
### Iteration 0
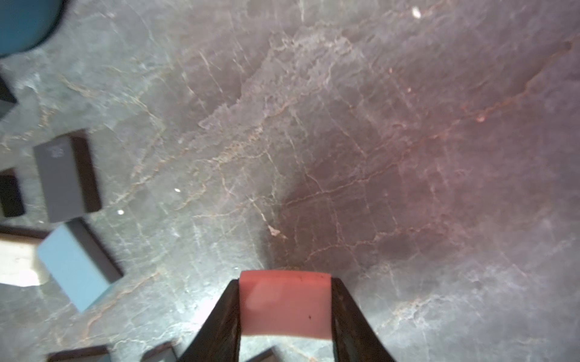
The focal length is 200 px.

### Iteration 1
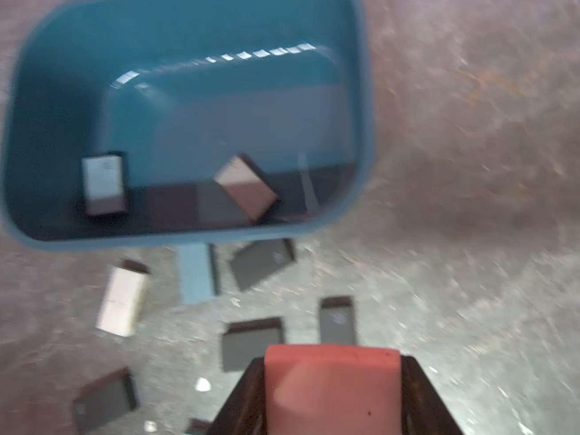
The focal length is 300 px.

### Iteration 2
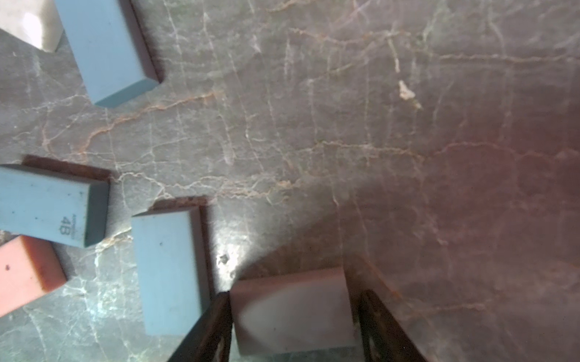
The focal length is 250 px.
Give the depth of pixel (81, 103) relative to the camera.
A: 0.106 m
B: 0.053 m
A
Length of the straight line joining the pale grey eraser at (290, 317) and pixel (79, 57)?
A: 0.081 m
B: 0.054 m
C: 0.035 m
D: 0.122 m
D
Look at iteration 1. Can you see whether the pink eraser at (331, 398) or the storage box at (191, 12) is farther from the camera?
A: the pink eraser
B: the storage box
B
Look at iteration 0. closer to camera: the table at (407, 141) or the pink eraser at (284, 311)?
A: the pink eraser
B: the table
A
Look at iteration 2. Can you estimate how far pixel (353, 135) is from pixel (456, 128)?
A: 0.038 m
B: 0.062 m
A
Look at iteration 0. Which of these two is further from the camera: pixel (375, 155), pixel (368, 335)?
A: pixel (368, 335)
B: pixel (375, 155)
B
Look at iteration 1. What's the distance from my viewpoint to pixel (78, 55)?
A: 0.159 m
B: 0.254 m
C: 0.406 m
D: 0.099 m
B
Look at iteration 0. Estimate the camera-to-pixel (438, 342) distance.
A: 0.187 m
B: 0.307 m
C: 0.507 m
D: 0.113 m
D
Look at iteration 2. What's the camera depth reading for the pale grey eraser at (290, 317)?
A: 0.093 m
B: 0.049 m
A
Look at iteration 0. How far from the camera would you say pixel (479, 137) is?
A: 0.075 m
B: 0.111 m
B
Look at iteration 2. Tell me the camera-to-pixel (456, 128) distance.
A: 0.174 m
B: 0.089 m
B
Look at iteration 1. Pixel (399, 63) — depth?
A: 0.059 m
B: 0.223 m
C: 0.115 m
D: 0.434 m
B
